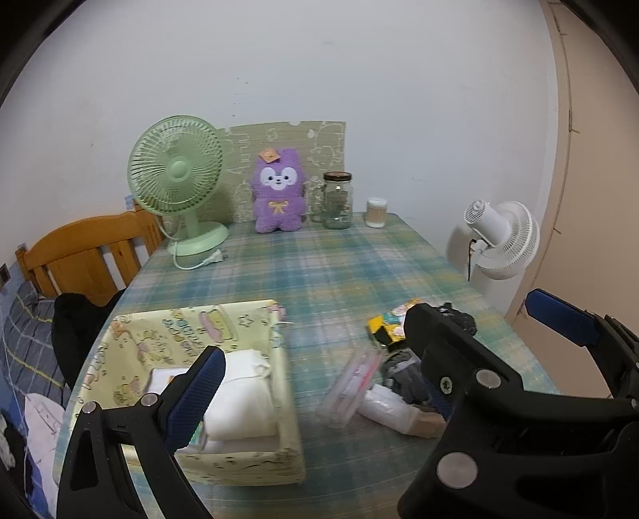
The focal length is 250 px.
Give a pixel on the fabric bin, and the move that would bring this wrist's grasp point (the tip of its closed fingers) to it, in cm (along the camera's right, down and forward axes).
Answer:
[288, 399], offset (-2.2, 4.6, 2.0)

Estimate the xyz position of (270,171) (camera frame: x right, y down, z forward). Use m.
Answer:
(-0.128, -0.270, 0.562)

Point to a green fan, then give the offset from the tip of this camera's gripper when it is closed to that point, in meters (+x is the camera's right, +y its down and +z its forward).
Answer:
[175,179], offset (-0.287, -0.230, 0.261)

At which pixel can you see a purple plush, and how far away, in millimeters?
[277, 197], 569 millimeters

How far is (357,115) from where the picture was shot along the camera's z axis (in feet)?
1.864

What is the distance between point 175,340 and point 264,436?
0.139 metres

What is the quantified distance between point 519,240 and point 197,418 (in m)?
0.848

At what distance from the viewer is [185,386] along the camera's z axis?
0.075 metres

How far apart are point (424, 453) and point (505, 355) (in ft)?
0.644

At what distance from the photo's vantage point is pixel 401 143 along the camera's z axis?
2.059 ft

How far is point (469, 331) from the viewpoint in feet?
0.956

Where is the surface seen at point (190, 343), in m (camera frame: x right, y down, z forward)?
(-0.143, 0.070, 0.234)

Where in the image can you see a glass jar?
[338,199]

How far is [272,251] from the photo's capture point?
1.735 ft

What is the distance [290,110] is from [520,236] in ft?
2.530

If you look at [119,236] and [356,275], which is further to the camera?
[119,236]

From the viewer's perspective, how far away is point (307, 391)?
0.836 feet

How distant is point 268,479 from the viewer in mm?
141

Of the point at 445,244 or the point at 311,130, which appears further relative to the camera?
the point at 445,244

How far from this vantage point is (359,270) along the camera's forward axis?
0.461 m

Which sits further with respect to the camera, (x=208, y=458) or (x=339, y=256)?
(x=339, y=256)
